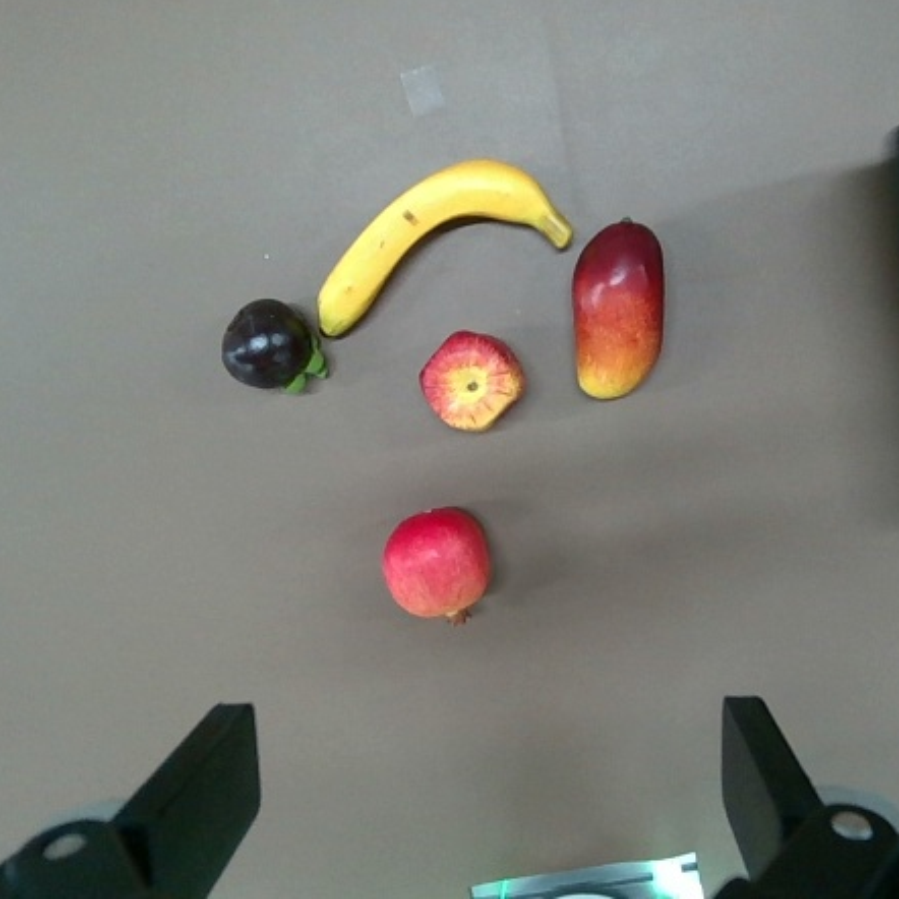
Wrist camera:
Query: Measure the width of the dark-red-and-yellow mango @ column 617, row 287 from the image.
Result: 5.9cm.
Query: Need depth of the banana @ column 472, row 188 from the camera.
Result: 52.9cm.
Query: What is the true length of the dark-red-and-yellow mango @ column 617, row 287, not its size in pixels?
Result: 11.9cm.
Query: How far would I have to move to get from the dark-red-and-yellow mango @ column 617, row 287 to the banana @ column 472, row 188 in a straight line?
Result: 11.8cm.
